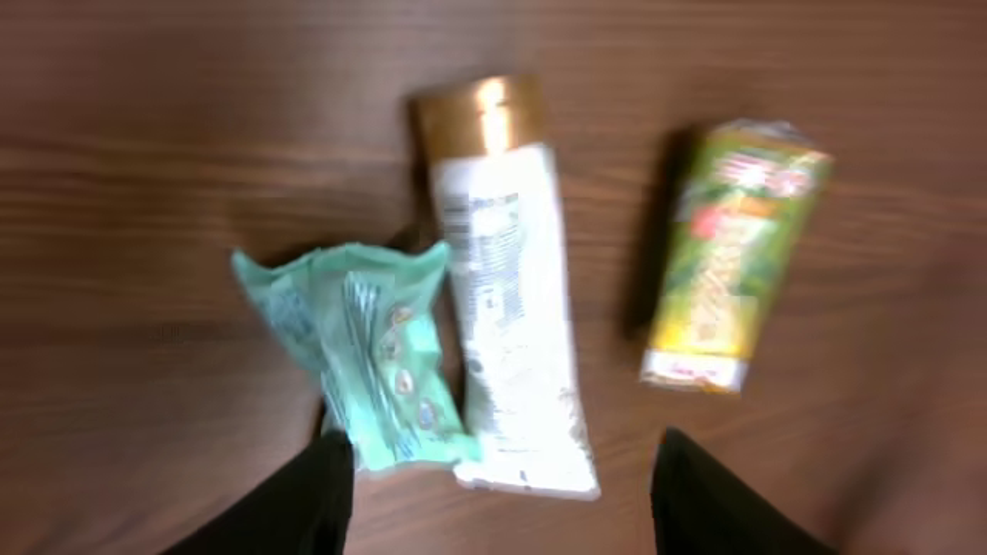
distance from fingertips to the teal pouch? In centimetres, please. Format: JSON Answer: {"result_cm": 9.4}
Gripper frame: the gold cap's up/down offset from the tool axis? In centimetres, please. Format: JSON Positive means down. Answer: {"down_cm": -4.5}
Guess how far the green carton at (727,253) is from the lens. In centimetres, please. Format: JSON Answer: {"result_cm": 24.1}
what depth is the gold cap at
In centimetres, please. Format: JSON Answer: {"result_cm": 18.0}
